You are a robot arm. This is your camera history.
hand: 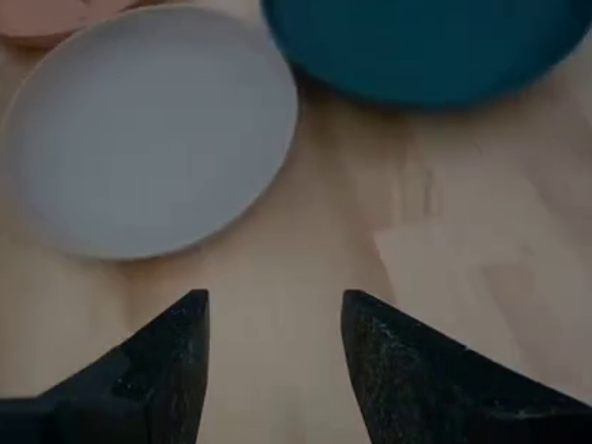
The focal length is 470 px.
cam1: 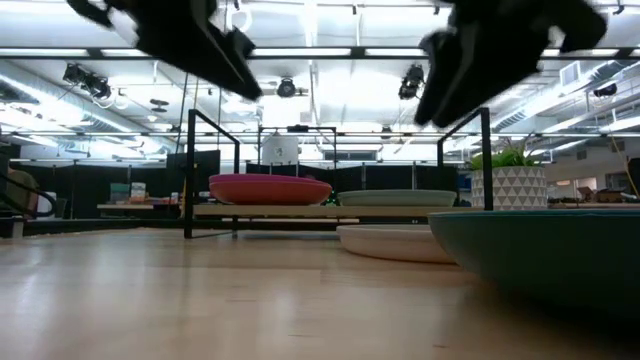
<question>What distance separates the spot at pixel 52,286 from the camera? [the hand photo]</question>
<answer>254 millimeters.</answer>
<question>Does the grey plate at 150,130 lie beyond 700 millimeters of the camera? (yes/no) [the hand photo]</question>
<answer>No.</answer>
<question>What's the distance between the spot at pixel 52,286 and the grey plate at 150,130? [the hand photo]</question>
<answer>Roughly 118 millimeters in a straight line.</answer>
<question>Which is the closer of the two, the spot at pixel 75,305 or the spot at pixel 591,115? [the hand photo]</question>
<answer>The spot at pixel 75,305, by the look of it.</answer>
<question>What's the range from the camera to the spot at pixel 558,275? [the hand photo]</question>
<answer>Looks like 251 millimeters.</answer>
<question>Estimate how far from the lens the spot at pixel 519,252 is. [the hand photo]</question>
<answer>That's 257 millimeters.</answer>
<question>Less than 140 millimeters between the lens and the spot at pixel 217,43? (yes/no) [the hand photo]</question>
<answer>No.</answer>
